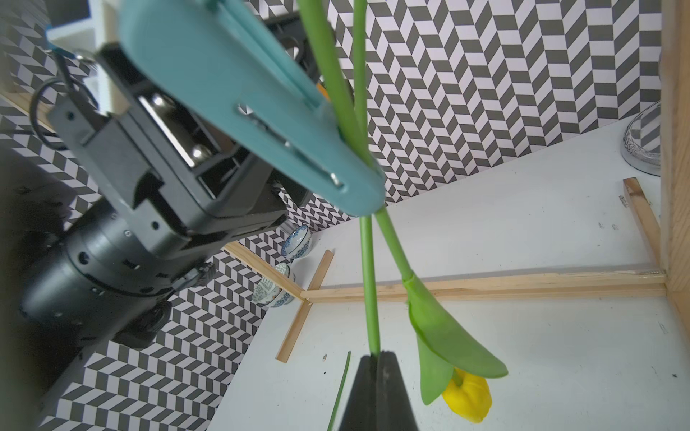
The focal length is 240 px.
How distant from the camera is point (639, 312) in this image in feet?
0.772

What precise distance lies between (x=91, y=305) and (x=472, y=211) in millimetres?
477

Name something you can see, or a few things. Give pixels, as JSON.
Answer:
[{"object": "blue-green peg", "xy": [239, 93]}, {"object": "green stem", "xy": [370, 284]}, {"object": "yellow tulip", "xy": [468, 399]}]

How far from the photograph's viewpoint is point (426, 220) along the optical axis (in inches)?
20.10

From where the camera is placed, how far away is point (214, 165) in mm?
93

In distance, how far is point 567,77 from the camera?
0.362m

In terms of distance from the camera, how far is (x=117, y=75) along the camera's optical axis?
8.4 centimetres

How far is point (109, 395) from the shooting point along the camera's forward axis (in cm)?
49.7

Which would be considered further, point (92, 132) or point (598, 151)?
point (598, 151)

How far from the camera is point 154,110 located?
0.286 ft

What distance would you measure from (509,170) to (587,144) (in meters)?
0.109

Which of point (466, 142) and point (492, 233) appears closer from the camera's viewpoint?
point (492, 233)

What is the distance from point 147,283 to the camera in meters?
0.134

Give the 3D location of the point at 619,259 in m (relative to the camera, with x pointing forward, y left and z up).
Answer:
(0.266, -0.285, -0.035)

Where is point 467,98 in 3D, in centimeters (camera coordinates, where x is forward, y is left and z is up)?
(42.5, -18.5, 20.8)

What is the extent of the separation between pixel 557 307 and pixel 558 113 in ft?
0.994

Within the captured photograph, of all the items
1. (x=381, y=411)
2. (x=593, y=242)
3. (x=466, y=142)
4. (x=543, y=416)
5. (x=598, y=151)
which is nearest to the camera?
(x=381, y=411)

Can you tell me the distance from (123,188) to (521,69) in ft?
1.601
